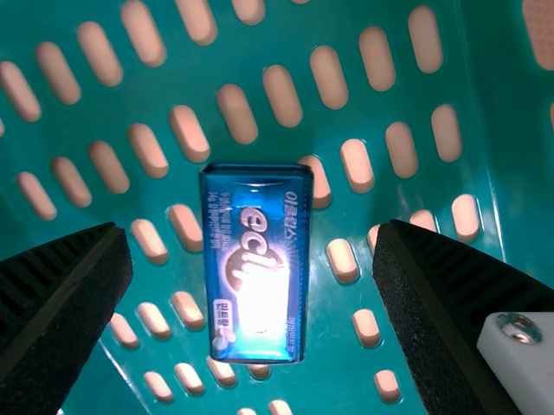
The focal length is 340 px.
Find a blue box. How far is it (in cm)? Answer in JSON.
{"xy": [256, 205], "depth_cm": 11.6}
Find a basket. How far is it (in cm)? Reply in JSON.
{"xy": [416, 103], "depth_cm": 12.5}
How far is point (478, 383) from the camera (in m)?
0.060
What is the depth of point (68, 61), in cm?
12.0
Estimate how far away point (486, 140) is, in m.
0.129
